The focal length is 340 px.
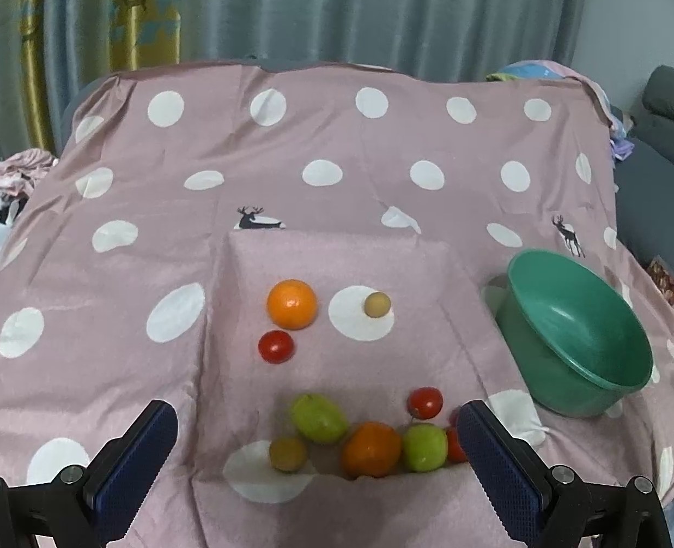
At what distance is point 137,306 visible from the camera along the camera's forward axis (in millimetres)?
300

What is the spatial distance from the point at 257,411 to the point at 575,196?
28.98 inches

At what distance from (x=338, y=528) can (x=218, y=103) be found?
0.631 m

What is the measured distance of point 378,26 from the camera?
0.855m

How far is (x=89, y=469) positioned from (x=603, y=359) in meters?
0.483

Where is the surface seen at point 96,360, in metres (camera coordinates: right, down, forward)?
(-0.222, 0.076, 0.244)

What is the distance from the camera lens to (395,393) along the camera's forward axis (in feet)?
0.905

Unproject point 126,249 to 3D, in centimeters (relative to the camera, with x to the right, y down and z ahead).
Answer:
(-26.3, -3.6, 36.2)

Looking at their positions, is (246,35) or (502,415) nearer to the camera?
(502,415)

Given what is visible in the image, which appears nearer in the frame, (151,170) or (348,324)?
(348,324)

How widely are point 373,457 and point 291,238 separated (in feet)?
0.849

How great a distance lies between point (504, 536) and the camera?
0.166 m

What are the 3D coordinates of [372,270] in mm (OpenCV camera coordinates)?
(41, -5, 386)

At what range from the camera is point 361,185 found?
21.93 inches

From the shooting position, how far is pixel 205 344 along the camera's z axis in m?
0.259

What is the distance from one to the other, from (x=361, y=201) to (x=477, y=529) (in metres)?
0.462

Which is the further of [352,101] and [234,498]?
[352,101]

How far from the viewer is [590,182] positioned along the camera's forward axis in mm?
584

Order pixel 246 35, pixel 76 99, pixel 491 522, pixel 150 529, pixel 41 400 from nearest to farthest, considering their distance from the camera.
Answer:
1. pixel 150 529
2. pixel 491 522
3. pixel 41 400
4. pixel 76 99
5. pixel 246 35

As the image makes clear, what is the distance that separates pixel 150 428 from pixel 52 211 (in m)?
0.533

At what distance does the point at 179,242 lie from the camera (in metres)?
0.386

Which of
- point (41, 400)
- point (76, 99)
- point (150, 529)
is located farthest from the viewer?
point (76, 99)

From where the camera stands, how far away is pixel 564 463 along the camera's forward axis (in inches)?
8.15
